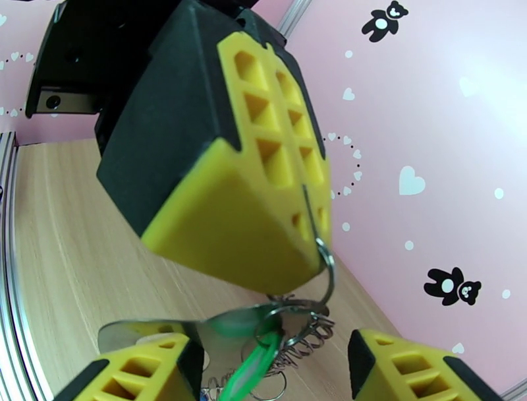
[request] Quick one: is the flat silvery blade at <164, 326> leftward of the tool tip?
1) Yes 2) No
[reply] 1) Yes
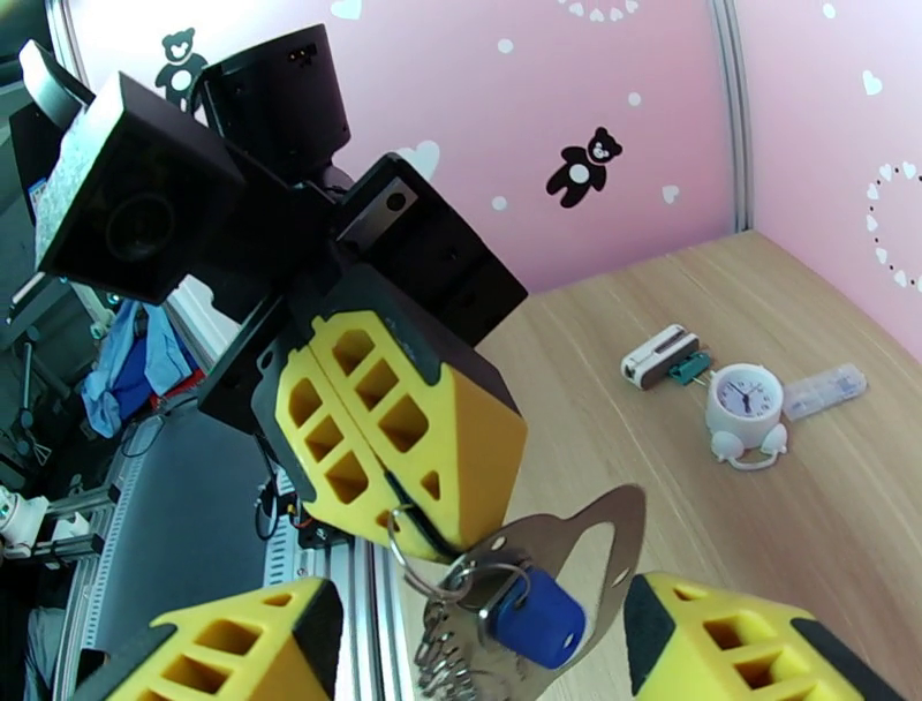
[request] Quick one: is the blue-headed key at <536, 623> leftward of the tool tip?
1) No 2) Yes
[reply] 1) No
